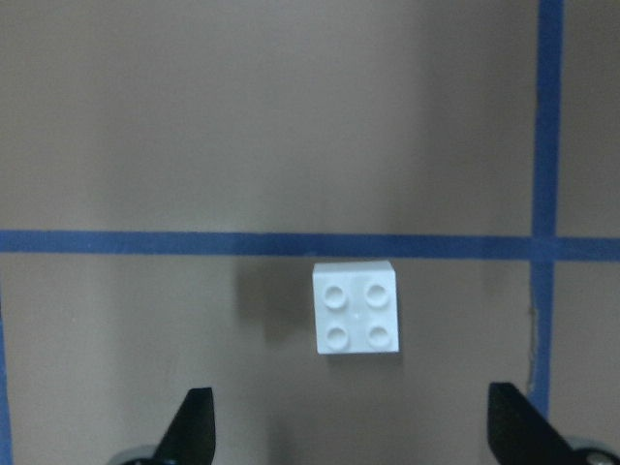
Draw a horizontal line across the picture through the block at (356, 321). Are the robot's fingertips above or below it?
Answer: below
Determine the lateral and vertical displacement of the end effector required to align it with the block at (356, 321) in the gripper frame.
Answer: right 0.5 centimeters and up 2.1 centimeters
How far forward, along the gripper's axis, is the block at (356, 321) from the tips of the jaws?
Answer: about 2.0 centimeters
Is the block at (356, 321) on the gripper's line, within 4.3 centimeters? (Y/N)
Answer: Y
